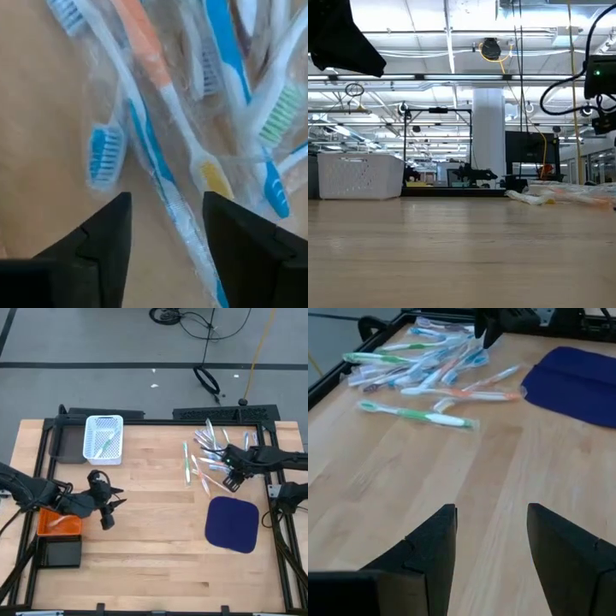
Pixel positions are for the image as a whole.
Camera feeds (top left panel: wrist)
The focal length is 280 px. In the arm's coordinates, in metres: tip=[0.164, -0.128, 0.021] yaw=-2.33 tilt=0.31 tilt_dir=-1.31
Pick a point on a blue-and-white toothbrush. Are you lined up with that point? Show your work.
Blue-and-white toothbrush: at (159, 167)
Spot straight below the gripper: (157, 193)
Offset right in the image ≈ 0.001 m
Offset up in the image ≈ 0.012 m
Image right, in the arm's axes = (cos(yaw), sin(yaw)) = (cos(-2.33), sin(-2.33)) = (-0.688, -0.725)
Image up, in the arm's axes = (-sin(yaw), cos(yaw)) = (0.725, -0.688)
Move = offset right · image right + offset up · image up = 0.001 · (-0.688, -0.725) + 0.012 · (0.725, -0.688) = (0.008, -0.009) m
Target = tip + move = (0.164, -0.128) + (0.008, -0.009) = (0.172, -0.137) m
Distance to move = √(0.008² + (-0.009)²) = 0.012 m
Lined up (within 0.02 m)? 0.012 < 0.02, so yes
